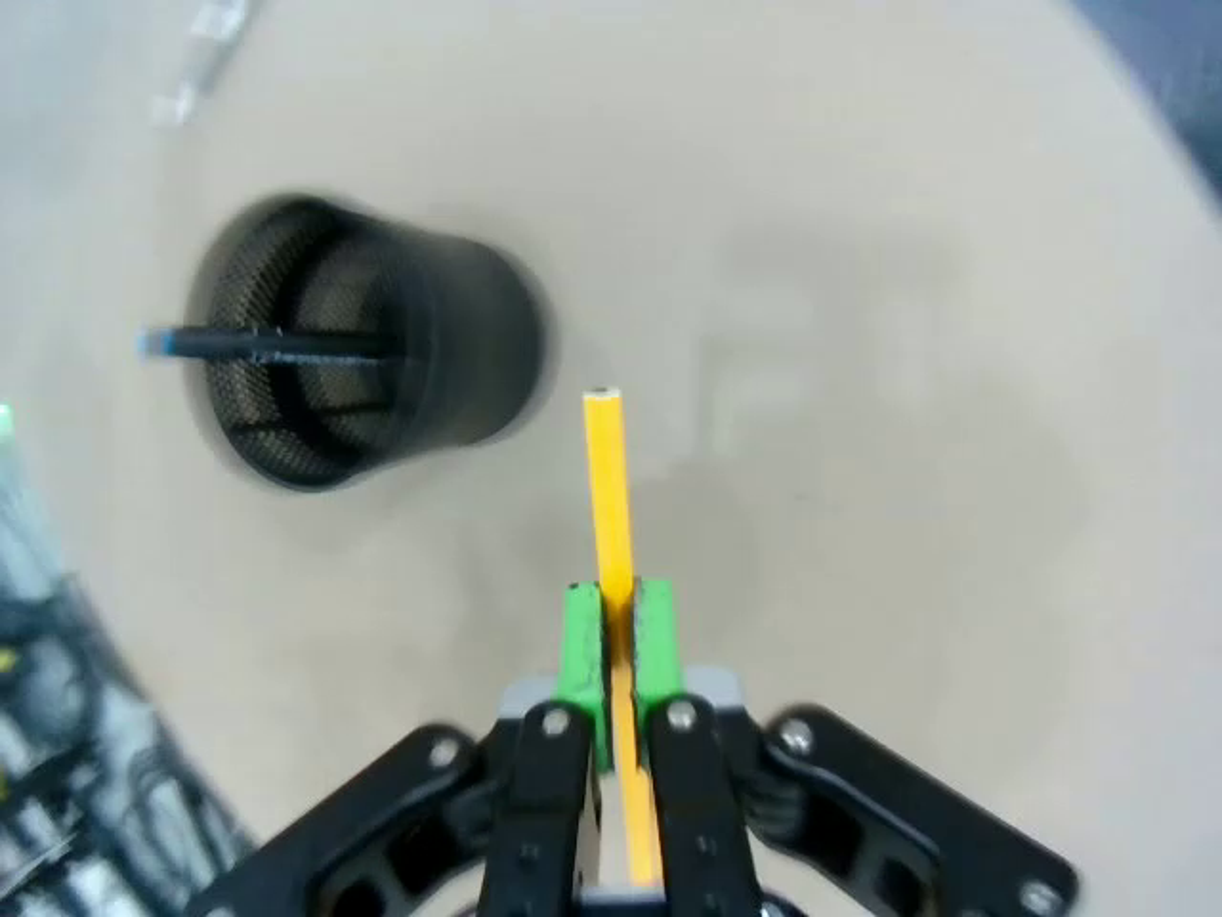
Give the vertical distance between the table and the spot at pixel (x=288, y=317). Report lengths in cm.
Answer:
5.7 cm
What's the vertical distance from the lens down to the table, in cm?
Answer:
23.8 cm
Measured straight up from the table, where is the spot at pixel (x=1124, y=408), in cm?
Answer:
0.0 cm
